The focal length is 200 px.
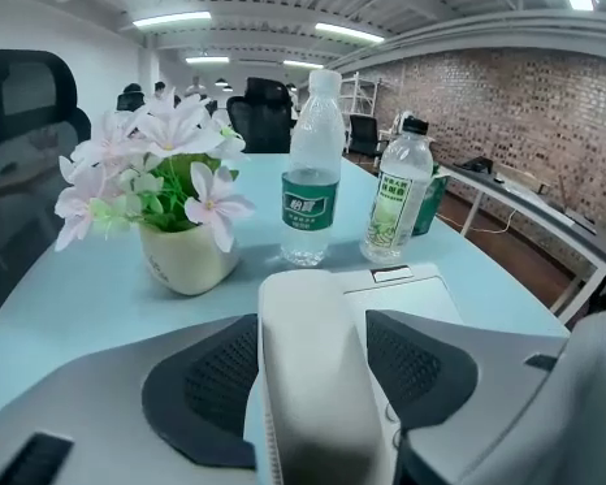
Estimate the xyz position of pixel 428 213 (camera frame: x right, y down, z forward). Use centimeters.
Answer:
(22.2, -4.7, 30.6)

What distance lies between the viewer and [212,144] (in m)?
0.128

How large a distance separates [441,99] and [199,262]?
422.6 centimetres

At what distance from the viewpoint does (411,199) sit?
0.205m

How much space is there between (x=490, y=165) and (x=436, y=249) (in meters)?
1.411

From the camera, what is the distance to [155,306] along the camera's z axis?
192 millimetres

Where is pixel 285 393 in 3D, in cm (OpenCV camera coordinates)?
(-1.0, 7.7, 8.9)

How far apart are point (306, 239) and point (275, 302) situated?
0.413 ft

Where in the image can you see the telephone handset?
[314, 405]

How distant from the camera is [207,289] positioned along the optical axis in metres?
0.213

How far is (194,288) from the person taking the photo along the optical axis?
0.664 ft

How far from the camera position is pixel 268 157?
710 mm

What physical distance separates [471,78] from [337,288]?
4.027 m

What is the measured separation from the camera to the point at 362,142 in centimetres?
279.7

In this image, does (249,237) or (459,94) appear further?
(459,94)

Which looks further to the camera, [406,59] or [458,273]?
[406,59]

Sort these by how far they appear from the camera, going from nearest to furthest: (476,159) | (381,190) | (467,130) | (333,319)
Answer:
1. (333,319)
2. (381,190)
3. (476,159)
4. (467,130)

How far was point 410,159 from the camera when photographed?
18.7 cm
